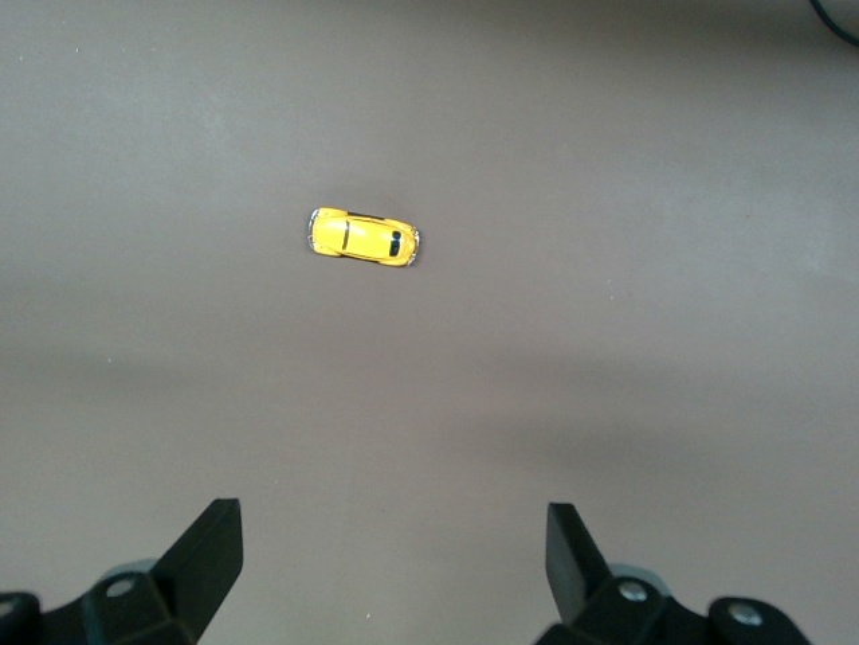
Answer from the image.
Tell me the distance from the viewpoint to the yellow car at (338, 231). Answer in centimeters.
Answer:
The distance from the camera to the yellow car at (338, 231) is 51.6 centimeters.
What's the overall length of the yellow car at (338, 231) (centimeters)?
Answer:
The maximum extent of the yellow car at (338, 231) is roughly 11.1 centimeters.
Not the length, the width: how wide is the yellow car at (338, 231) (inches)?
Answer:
The yellow car at (338, 231) is roughly 1.7 inches across.
